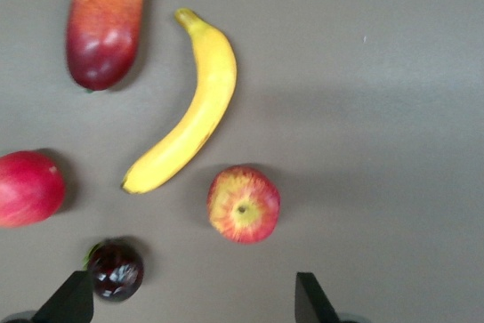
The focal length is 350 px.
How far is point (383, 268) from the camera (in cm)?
38.5
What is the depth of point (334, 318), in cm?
11.6
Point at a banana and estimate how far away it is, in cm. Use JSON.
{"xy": [173, 151], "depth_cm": 33.0}
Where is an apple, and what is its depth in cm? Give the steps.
Location: (243, 198)
Opposite edges: (234, 241), (252, 168)
Size in the image = √((252 − 234)² + (241 − 168)²) = 75 px
Actual size ≈ 7.0 cm
Depth = focal length × actual size / size in the image = 350 × 7.0 / 75 = 32.7 cm
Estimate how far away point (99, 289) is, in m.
0.342
